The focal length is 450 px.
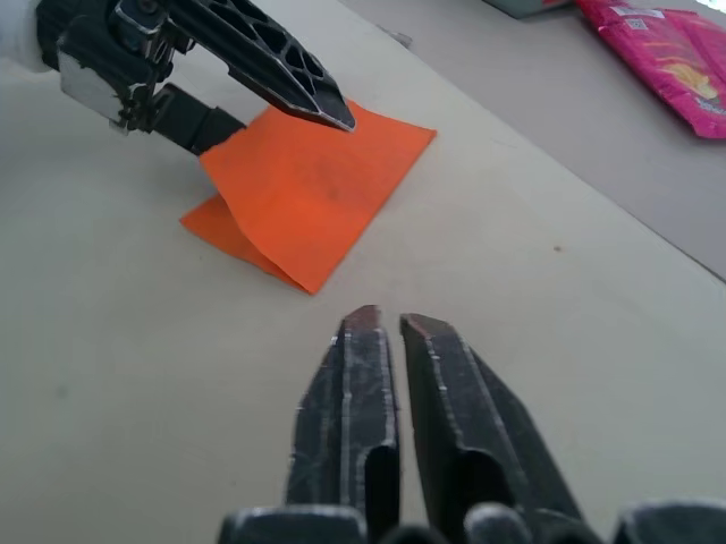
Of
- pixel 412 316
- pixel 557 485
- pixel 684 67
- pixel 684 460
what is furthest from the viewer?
pixel 684 67

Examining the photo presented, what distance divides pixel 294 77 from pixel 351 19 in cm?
22.7

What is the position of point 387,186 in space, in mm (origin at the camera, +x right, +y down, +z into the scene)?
(12, -43, 235)

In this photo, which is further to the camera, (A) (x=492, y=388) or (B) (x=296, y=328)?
(B) (x=296, y=328)

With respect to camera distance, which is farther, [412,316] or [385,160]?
[385,160]

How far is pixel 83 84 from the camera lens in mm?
166

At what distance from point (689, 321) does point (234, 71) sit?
0.780 ft

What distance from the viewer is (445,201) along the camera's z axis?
0.779 ft

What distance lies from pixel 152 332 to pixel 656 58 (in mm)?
437

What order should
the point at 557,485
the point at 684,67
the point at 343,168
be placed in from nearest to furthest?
the point at 557,485 < the point at 343,168 < the point at 684,67

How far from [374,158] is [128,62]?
0.127 meters

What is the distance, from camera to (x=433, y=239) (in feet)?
0.714

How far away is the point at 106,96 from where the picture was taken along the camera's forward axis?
170 millimetres

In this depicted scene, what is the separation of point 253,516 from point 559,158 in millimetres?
292

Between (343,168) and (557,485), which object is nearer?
(557,485)

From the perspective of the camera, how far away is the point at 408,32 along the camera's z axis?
0.367 meters

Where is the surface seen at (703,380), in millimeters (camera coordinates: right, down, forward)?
(149, 49, 192)

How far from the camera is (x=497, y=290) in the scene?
7.99 inches

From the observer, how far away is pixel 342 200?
0.222m

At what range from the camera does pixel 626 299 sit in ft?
0.704

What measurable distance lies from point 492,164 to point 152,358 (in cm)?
21.0

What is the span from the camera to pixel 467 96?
0.313 metres

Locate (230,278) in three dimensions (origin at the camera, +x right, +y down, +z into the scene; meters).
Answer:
(-0.055, 0.004, 0.185)
